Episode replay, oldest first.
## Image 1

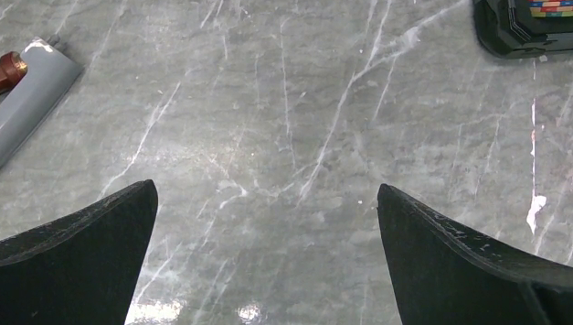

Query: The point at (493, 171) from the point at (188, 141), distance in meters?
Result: The distance separating the point at (493, 171) and the point at (188, 141) is roughly 0.254m.
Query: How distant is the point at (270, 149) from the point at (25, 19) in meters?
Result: The estimated distance from the point at (270, 149) to the point at (25, 19) is 0.224m.
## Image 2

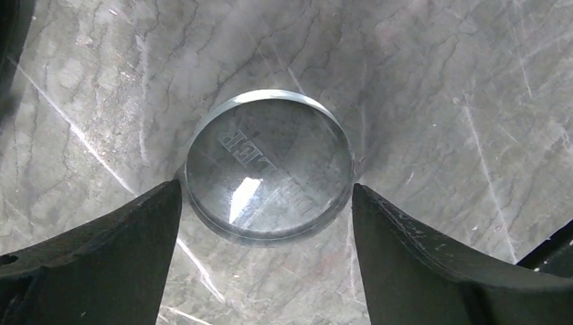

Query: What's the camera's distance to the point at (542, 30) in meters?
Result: The depth at the point at (542, 30) is 0.139m.
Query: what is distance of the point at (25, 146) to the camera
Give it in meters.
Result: The camera is separated from the point at (25, 146) by 0.138m.
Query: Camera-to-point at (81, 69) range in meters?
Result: The camera sees the point at (81, 69) at a depth of 0.128m.
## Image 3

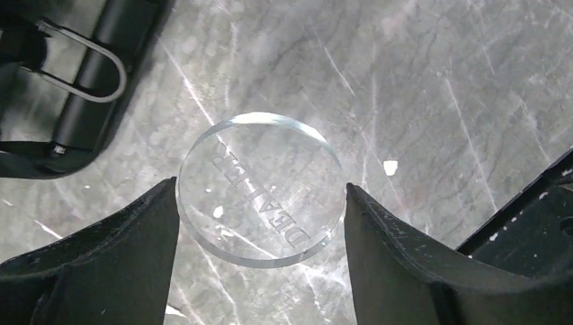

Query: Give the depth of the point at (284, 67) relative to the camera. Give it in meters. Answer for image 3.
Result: Measured from the camera, the point at (284, 67) is 0.214m away.
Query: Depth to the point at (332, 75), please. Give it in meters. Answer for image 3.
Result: The z-distance from the camera to the point at (332, 75) is 0.215m.
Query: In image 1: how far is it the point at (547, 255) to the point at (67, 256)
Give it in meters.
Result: The 3D distance between the point at (547, 255) and the point at (67, 256) comes to 0.368m.
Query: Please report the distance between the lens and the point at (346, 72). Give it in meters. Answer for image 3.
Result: The depth at the point at (346, 72) is 0.215m.
